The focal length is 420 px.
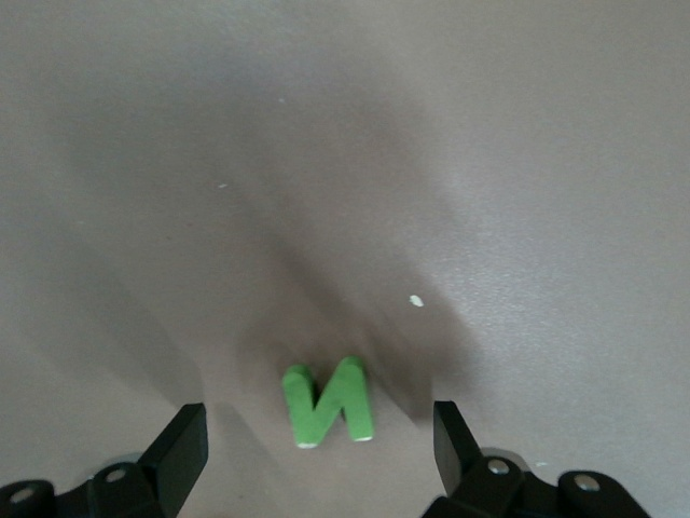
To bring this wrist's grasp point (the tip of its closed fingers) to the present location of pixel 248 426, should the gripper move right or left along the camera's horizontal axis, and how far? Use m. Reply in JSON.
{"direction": "left", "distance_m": 0.028}

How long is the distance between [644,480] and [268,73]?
0.669 ft

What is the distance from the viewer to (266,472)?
0.165 metres

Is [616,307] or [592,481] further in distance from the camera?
[616,307]

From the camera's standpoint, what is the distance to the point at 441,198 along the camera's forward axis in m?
0.143

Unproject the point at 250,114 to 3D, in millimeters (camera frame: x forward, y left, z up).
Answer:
(141, 33, 49)

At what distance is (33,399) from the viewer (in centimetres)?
16.3

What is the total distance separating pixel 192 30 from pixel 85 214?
74mm

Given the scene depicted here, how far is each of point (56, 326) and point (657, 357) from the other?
223mm

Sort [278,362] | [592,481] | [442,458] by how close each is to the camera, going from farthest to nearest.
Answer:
[278,362] → [442,458] → [592,481]

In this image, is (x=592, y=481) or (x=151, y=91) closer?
(x=592, y=481)

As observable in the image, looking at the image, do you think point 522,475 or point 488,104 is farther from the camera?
point 488,104

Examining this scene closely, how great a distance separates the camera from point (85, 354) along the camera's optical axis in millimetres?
159

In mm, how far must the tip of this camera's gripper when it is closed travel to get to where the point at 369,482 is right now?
34

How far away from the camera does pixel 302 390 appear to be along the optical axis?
15.1 centimetres

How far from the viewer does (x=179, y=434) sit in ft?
0.419

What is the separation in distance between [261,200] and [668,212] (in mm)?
140

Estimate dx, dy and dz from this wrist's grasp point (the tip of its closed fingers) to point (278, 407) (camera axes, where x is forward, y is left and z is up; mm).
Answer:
(-4, 16, 3)

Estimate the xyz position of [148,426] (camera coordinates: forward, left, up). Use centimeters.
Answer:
(16.3, 7.9, -6.5)

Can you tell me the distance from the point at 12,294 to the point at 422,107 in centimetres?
16.4

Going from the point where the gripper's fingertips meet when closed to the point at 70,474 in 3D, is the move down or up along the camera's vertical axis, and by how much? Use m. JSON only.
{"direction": "down", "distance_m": 0.027}

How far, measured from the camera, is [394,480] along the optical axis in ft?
0.536

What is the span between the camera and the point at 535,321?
14.9 cm

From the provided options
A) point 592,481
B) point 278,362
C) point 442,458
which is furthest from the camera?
point 278,362

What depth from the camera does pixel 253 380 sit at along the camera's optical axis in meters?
0.158

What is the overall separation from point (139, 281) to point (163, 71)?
2.90 inches

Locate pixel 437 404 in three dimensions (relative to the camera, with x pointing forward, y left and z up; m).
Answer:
(0.145, -0.031, -0.050)
